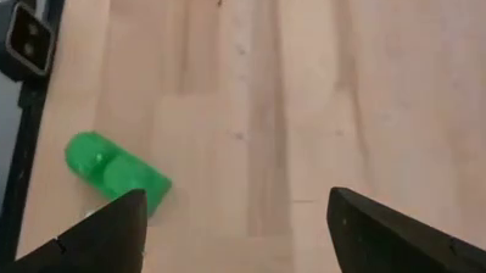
What's the camera depth reading for the small green plastic brick, in m? Tell me briefly.
0.241 metres from the camera.
Which way is the small green plastic brick from the fingertips, left or right, and how far, in m? Tell me briefly.
Looks like 0.069 metres to the left.
